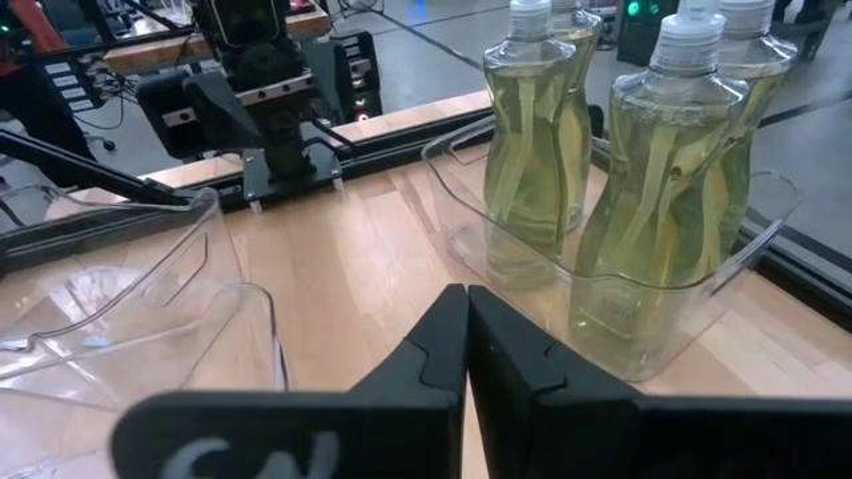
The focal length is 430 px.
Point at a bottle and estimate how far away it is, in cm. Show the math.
Pixel: (646, 252)
Opposite edges: (609, 176), (721, 200)
Size in pixels = sqrt((721 - 609)^2 + (200 - 176)^2) = 115 px
Real size: about 7.1 cm
Distance = focal length * real size / size in pixels = 430 * 7.1 / 115 = 26.5 cm
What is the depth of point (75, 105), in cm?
153.5
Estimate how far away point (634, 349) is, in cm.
29.3
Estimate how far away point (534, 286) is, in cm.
38.0
